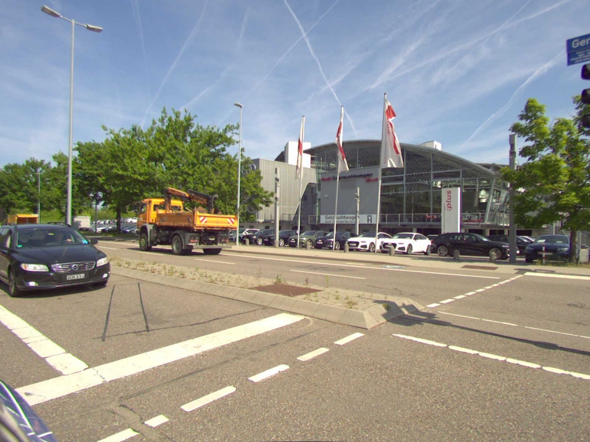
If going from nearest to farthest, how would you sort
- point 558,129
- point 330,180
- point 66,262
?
1. point 66,262
2. point 558,129
3. point 330,180

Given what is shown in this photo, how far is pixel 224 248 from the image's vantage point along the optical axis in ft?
59.8

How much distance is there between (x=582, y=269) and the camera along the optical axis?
13.2 m

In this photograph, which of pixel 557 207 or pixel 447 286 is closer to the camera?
pixel 447 286

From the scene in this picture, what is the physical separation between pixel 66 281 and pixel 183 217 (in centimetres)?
1059

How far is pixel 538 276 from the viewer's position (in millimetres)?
12063

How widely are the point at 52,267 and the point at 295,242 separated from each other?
65.8ft

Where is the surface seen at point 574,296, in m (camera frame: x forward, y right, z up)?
(8.06, 6.27, -1.64)

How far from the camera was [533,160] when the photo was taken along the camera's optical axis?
15.1 meters

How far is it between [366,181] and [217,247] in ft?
91.7

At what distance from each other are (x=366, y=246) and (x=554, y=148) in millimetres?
11640

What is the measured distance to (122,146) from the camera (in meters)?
32.1

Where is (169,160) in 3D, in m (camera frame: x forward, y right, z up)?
(32.79, -11.02, 5.25)

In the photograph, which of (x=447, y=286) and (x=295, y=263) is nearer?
(x=447, y=286)

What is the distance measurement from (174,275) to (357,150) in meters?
37.1

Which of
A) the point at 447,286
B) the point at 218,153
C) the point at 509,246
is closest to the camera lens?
the point at 447,286

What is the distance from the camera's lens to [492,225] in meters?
32.1

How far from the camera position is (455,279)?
11.2 meters

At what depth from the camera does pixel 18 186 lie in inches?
2712

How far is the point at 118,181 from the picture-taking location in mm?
36241

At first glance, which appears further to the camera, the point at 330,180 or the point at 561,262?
the point at 330,180

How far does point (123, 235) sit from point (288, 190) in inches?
1007

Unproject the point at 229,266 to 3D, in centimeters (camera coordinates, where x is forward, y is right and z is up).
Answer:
(1409, -249, -167)
